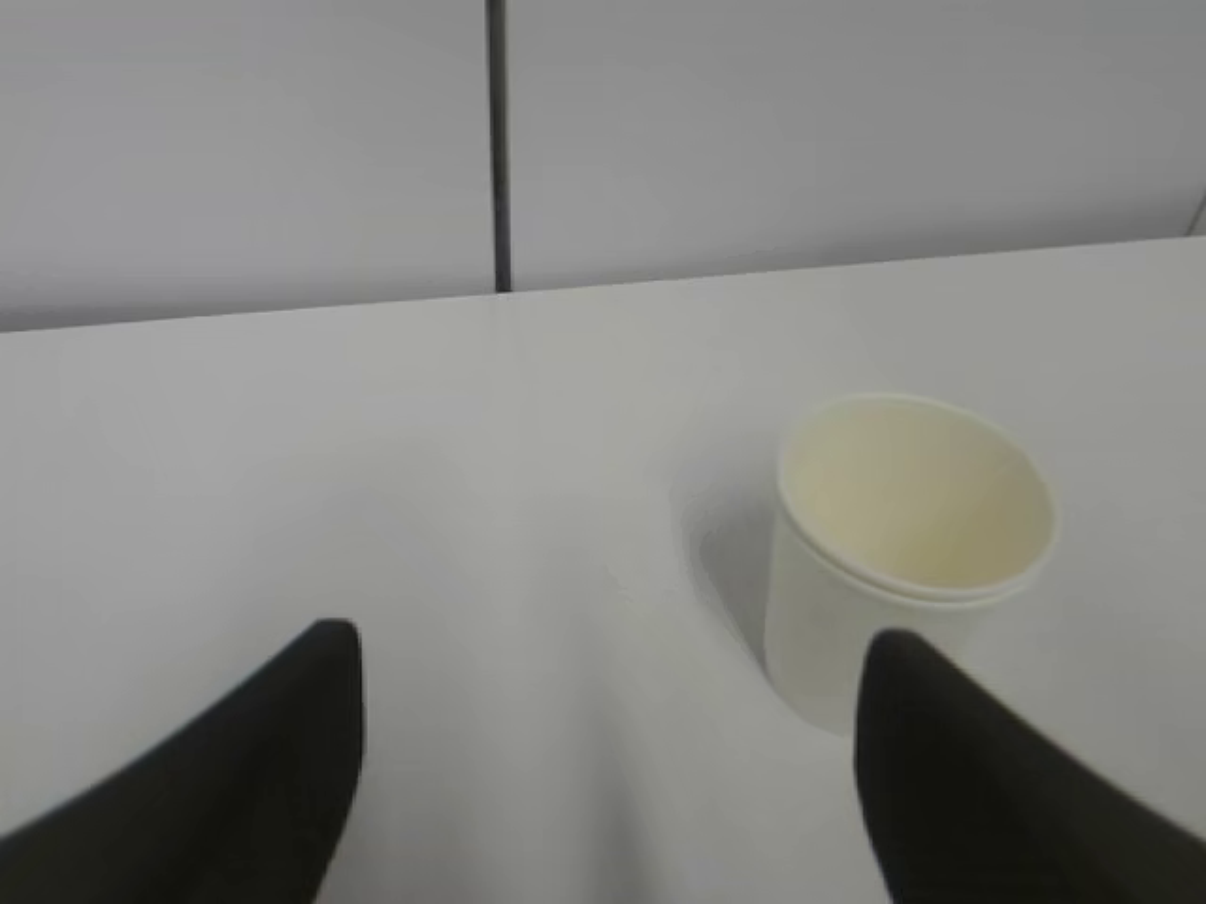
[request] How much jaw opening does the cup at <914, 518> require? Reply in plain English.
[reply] Side to side, the width of the cup at <914, 518> is about 6.6 cm.
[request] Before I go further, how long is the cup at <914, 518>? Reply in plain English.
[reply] The span of the cup at <914, 518> along its longest direction is 9.5 cm.
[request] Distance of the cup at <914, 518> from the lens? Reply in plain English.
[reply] Measured from the camera, the cup at <914, 518> is 28.8 cm away.
